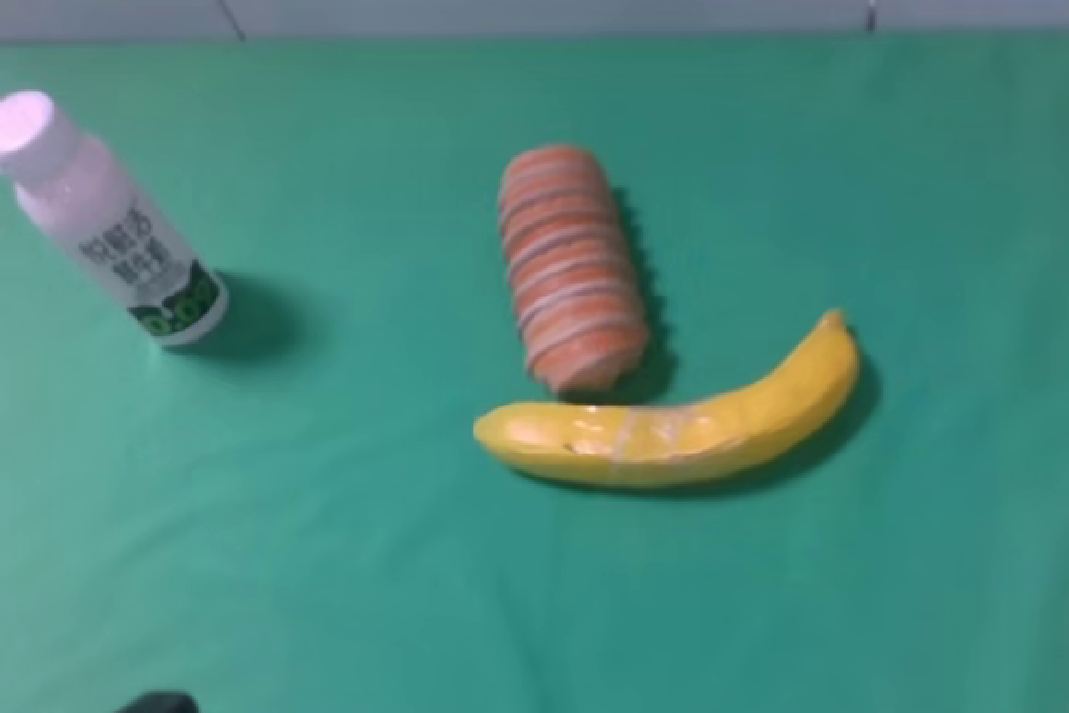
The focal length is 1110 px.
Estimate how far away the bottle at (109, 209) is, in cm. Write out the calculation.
Physical size ≈ 4.6 cm
Opposite edges: (68, 251), (136, 183)
Size in pixels = √((136 - 68)² + (251 - 183)²) = 96 px
Depth = focal length · physical size / size in pixels = 1110 · 4.6 / 96 = 53.2 cm
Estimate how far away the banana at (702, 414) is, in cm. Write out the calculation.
Physical size ≈ 16.2 cm
Opposite edges: (519, 468), (858, 370)
Size in pixels = √((858 - 519)² + (468 - 370)²) = 353 px
Depth = focal length · physical size / size in pixels = 1110 · 16.2 / 353 = 50.9 cm
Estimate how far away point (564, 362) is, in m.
0.528
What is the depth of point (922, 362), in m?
0.529
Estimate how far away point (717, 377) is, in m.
0.546
